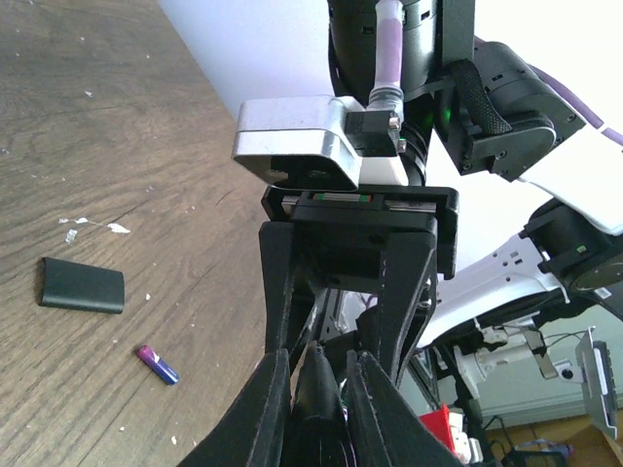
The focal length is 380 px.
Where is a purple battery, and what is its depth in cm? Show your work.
Pixel: (146, 354)
Edges: (140, 348), (175, 383)
Size in the image = sqrt((175 - 140)^2 + (383 - 348)^2) = 49 px
Real size: about 4.4 cm
Distance = focal length * real size / size in the image = 380 * 4.4 / 49 = 34.1 cm
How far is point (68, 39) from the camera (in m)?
0.421
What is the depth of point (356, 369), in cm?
8.0
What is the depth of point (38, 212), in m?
0.301
